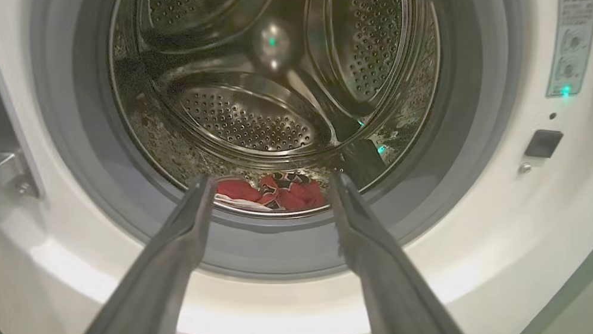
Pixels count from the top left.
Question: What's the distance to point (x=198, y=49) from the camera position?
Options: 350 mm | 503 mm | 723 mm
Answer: 503 mm

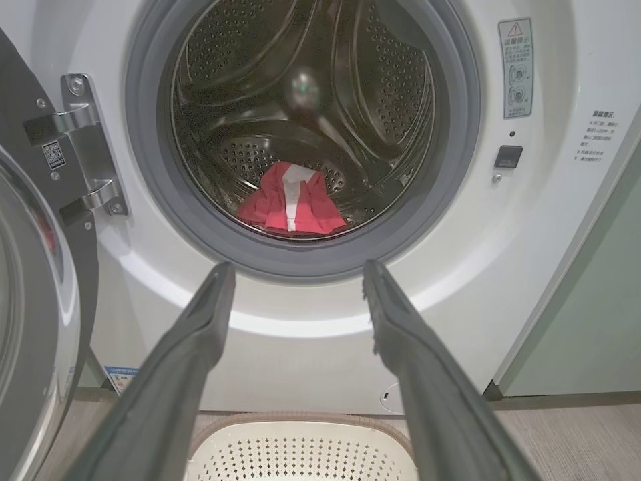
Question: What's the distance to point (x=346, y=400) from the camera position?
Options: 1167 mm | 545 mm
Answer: 545 mm

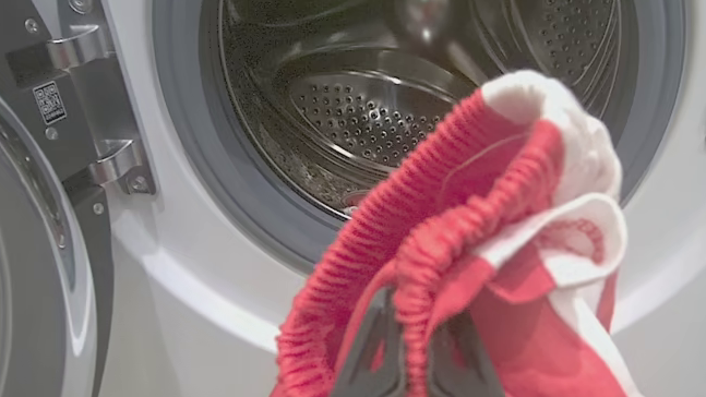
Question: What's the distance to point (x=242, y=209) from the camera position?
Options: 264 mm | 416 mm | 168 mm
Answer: 416 mm

